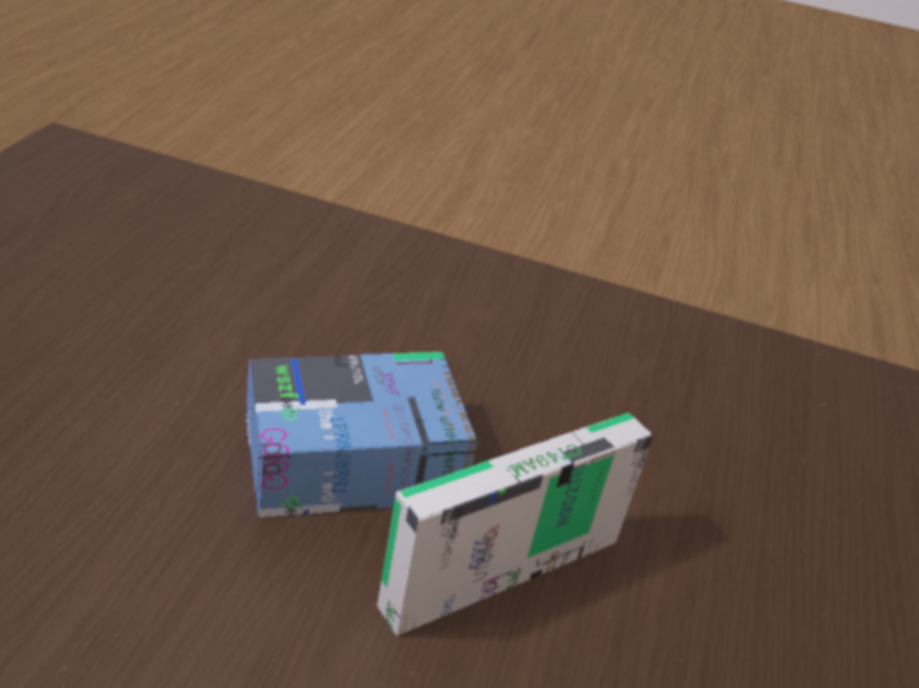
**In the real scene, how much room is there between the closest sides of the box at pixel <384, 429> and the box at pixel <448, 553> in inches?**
approx. 1.5 inches

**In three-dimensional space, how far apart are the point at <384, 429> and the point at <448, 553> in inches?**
approx. 3.1 inches

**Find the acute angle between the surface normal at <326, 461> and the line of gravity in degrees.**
approx. 90°

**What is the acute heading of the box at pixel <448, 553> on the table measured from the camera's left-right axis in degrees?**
approx. 33°

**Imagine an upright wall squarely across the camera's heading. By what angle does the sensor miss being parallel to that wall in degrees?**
approx. 36°

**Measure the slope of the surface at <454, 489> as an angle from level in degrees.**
approx. 0°

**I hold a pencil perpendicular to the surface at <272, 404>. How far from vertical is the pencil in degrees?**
approx. 0°

